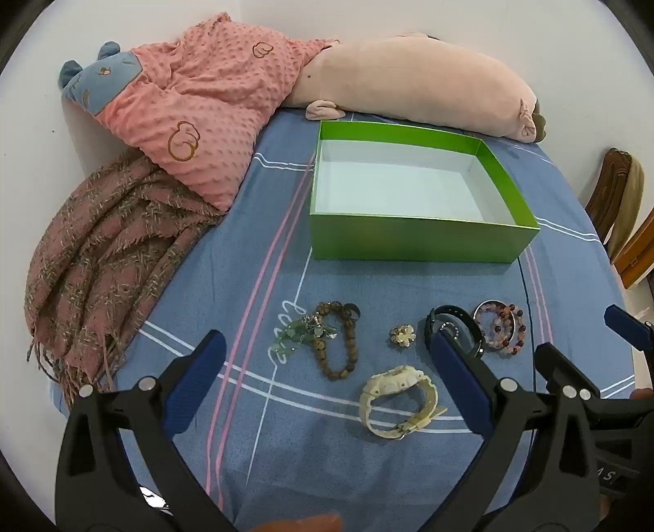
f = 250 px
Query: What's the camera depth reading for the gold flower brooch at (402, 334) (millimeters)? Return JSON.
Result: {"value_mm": 220}
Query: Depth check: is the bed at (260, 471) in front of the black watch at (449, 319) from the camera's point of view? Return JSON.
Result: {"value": true}
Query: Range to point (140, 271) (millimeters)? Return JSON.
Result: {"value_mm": 236}
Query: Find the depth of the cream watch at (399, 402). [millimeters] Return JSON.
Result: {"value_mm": 195}
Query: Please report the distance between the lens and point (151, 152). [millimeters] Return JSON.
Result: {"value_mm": 232}
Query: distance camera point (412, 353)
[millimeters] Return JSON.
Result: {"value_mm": 222}
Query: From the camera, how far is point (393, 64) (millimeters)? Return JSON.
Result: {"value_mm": 404}
